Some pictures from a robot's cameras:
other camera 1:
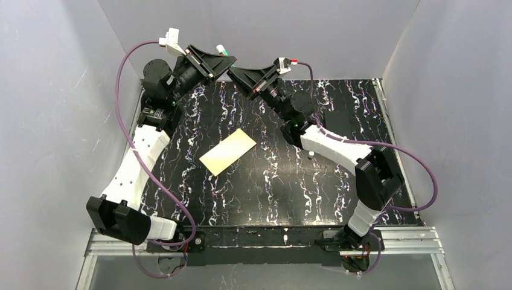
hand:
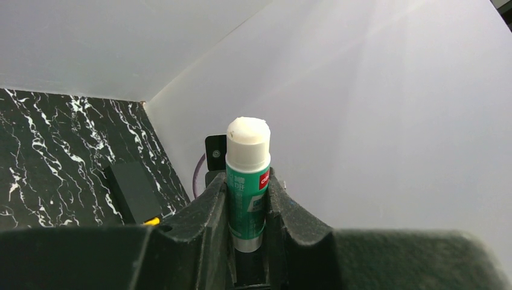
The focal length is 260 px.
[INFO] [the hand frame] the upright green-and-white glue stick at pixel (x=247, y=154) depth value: 11 centimetres
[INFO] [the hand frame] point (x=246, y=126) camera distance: 10 centimetres
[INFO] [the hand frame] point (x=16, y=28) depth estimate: 45 centimetres
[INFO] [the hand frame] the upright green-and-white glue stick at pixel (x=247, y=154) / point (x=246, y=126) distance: 1 centimetre
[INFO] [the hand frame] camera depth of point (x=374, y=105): 70 centimetres
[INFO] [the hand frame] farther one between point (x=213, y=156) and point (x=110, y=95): point (x=110, y=95)
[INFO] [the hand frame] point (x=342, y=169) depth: 74 centimetres
